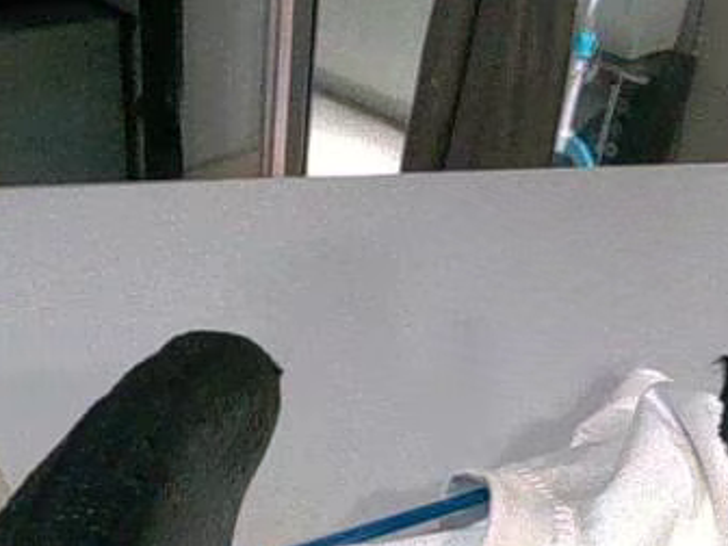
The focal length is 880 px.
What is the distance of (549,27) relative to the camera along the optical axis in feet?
3.755

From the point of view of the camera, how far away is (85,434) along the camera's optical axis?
0.077 m

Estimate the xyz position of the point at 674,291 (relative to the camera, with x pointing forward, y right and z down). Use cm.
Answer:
(43.3, 15.7, 0.9)

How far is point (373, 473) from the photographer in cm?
29.7

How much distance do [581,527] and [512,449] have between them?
0.068 meters

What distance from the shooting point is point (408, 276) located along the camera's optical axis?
16.43 inches

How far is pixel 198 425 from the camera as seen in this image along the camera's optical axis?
83 millimetres

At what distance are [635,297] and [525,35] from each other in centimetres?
80.5

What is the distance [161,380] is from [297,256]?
0.334 m

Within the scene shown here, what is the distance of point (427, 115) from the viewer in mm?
1289

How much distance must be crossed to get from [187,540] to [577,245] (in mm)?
410

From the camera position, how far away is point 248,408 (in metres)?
0.095

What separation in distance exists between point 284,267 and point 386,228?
68 mm

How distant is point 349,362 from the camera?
0.354 meters

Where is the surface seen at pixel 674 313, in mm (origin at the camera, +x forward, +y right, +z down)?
(414, 150, 19)

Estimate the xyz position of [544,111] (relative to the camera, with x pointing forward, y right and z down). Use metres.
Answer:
(1.189, 0.248, -0.221)

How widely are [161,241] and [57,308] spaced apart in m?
0.067

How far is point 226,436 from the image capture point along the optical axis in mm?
88
